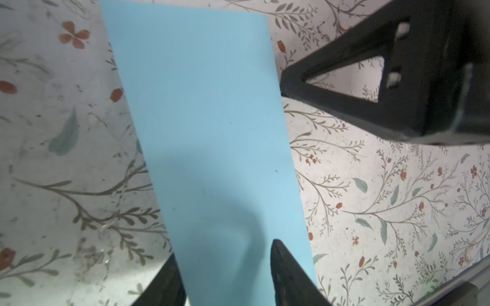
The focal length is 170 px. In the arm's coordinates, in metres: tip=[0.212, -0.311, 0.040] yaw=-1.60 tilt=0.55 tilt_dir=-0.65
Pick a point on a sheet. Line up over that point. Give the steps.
Sheet: at (206, 118)
Where the gripper would land: (229, 250)
Error right in the picture ≈ -0.011 m
Error up in the picture ≈ 0.067 m
Picture right, in the arm's axes = (cos(yaw), sin(yaw)) = (cos(-1.60), sin(-1.60)) = (-0.029, -1.000)
Picture up, in the arm's axes = (-sin(yaw), cos(yaw)) = (1.000, -0.029)
Move = error right × picture right + error up × picture up = -0.011 × (-0.029, -1.000) + 0.067 × (1.000, -0.029) = (0.067, 0.009) m
Target = tip + move = (0.212, -0.311) + (0.067, 0.009) = (0.279, -0.302) m
Length of the move = √(0.067² + 0.009²) = 0.068 m
Lined up before moving (within 0.02 m)? 0.068 ≥ 0.02, so no
